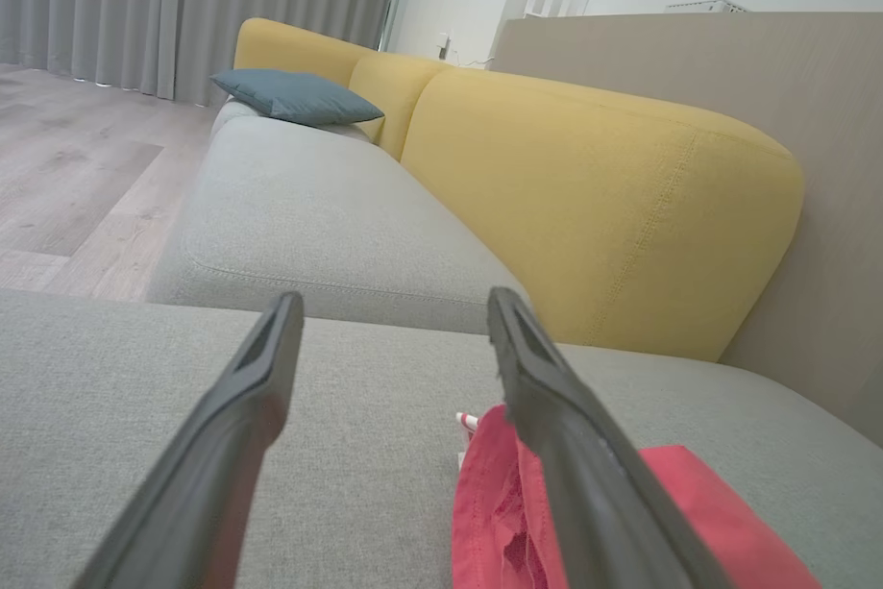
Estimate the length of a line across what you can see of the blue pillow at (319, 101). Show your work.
Actual size ≈ 63.1 cm
Endpoints: (214, 81), (382, 113)
Size in pixels = √((382 - 214)² + (113 - 81)²) = 171 px
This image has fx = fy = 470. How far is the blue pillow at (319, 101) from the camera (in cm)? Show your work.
Depth = focal length × actual size / size in pixels = 470 × 63.1 / 171 = 173.4 cm
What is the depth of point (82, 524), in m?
0.213
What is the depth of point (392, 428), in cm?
32.2
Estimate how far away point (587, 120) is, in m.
0.790
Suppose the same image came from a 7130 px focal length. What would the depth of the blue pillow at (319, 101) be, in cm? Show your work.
Depth = focal length × actual size / size in pixels = 7130 × 63.1 / 171 = 2631.0 cm
